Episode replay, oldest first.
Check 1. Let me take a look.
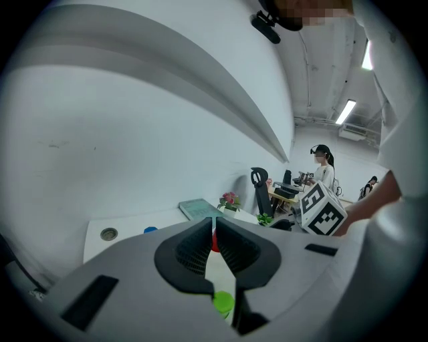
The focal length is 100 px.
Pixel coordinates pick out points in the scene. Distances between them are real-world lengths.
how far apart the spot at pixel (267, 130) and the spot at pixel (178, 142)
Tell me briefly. Looks like 98.5 centimeters.
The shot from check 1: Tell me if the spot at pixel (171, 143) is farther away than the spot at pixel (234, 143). no
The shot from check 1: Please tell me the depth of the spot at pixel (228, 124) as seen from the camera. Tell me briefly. About 67.2 centimeters.
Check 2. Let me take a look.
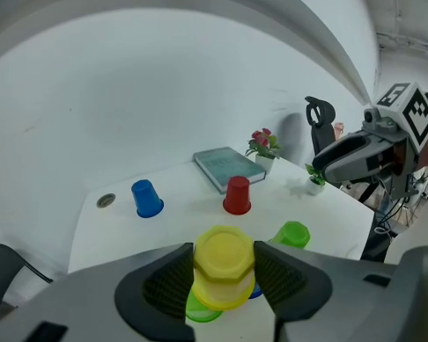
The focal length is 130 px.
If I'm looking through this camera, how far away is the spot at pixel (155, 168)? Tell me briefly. 50.0 centimeters from the camera.
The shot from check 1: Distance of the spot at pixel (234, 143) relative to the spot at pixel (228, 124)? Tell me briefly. Best guess: 16.6 centimeters.
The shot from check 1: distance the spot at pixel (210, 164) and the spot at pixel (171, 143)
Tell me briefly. About 29.2 centimeters apart.
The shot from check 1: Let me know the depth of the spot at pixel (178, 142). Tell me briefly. Close to 45.3 centimeters.
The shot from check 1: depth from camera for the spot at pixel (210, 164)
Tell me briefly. That's 65.0 centimeters.
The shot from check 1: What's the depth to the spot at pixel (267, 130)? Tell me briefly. Close to 99.2 centimeters.
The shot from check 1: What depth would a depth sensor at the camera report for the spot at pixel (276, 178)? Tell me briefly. 274.3 centimeters from the camera.
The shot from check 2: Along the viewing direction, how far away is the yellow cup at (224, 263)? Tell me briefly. Roughly 8.0 centimeters from the viewpoint.
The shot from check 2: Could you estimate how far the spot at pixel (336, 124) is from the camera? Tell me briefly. It's 100.7 centimeters away.
